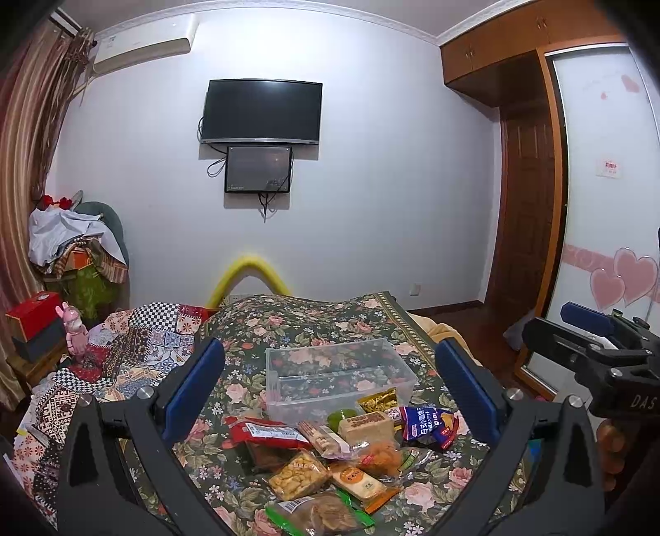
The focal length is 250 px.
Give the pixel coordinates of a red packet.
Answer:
(263, 433)

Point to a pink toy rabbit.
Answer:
[74, 330]

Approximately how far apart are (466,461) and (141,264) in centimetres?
183.1

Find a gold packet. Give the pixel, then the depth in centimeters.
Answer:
[380,400], 35.9 centimeters

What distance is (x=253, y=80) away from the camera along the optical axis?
1.190m

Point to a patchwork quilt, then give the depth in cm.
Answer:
[135,351], 71.3 cm

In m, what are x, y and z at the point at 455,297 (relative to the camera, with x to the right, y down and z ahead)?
(1.158, 0.285, 2.140)

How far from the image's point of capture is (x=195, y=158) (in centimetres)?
129.2

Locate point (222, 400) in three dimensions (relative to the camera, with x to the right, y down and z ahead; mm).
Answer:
(-202, 251, 396)

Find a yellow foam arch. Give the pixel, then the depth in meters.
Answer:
(247,263), 1.531 meters

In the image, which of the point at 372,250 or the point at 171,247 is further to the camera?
the point at 372,250

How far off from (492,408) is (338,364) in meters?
0.481

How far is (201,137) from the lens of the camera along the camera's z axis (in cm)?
121.3

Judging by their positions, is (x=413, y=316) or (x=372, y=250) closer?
(x=413, y=316)

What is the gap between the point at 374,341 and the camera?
0.519 m

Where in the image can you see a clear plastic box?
(406, 373)

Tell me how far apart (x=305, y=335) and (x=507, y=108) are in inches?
100.28

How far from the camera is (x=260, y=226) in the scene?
1518 mm

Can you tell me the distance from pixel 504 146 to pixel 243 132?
7.144 feet

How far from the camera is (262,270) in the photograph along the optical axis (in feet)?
5.170

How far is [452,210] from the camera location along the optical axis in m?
1.874

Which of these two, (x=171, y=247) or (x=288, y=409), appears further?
(x=171, y=247)

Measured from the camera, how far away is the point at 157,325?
0.819m
